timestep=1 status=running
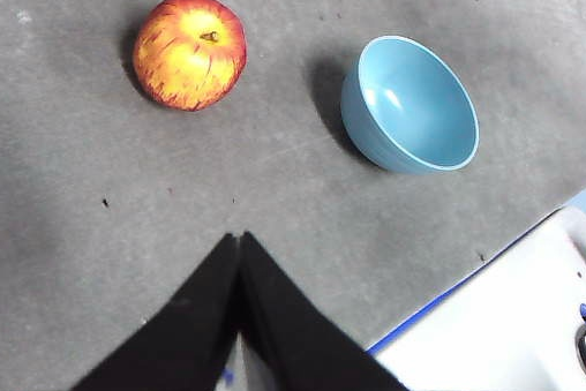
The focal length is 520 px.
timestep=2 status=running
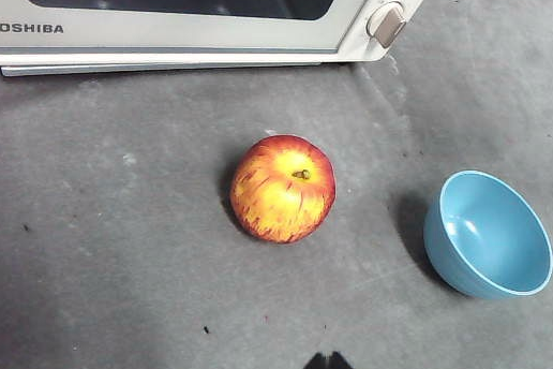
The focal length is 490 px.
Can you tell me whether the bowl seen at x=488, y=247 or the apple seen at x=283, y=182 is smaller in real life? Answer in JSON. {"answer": "apple"}
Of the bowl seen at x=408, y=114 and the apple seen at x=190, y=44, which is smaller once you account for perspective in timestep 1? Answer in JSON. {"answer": "apple"}
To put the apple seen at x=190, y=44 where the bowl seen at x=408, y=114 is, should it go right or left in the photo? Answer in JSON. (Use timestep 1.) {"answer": "right"}
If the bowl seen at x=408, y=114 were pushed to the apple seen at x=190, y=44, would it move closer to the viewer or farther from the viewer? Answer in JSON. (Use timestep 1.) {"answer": "closer"}
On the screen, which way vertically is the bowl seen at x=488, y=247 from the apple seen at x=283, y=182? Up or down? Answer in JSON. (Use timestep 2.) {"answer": "down"}
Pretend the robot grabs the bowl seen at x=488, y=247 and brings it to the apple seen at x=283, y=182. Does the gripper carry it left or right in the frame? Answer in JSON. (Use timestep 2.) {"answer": "left"}
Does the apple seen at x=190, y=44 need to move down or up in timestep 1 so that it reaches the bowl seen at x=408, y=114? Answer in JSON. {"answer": "down"}
